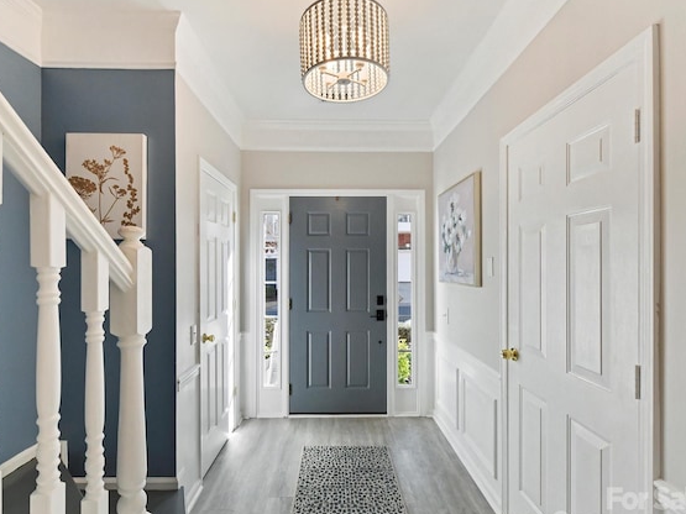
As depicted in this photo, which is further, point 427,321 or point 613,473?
point 427,321

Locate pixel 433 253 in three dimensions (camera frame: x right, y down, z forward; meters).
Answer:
(0.77, -0.03, 3.74)

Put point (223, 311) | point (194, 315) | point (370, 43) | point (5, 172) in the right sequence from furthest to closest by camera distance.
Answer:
point (223, 311)
point (194, 315)
point (5, 172)
point (370, 43)

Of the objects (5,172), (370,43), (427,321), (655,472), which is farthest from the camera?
(427,321)

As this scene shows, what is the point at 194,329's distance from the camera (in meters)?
2.49

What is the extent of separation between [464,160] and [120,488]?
263 centimetres

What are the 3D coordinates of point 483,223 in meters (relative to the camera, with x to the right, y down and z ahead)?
(0.84, -0.20, 2.60)

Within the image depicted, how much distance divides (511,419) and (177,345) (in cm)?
172

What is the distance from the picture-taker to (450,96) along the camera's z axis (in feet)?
10.2

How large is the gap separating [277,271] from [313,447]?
1468 mm

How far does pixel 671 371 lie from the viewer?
3.88ft

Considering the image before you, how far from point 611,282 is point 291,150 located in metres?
2.86

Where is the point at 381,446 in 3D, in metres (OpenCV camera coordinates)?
(0.28, 1.38, 3.15)

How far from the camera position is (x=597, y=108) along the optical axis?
1.49 m

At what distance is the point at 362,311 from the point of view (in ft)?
12.5

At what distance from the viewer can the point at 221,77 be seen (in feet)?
9.39

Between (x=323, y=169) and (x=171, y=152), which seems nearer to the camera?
(x=171, y=152)

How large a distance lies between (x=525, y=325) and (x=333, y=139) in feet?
7.78

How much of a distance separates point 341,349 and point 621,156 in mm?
2837

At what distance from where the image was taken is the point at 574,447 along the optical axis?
1.63m

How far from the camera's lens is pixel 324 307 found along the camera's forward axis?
3807 mm

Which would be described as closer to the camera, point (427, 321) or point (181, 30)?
point (181, 30)

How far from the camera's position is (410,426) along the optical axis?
354 centimetres
